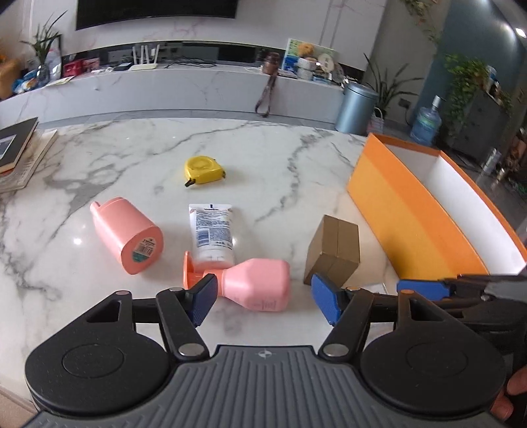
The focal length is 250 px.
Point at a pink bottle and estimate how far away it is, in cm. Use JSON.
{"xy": [132, 238], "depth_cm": 20.9}
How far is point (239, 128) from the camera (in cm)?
53.2
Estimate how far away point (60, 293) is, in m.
0.194
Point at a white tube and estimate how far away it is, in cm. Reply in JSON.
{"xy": [213, 252], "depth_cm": 24.7}
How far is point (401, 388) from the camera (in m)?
0.041
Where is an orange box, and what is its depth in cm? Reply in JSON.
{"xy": [436, 226], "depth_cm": 24.2}
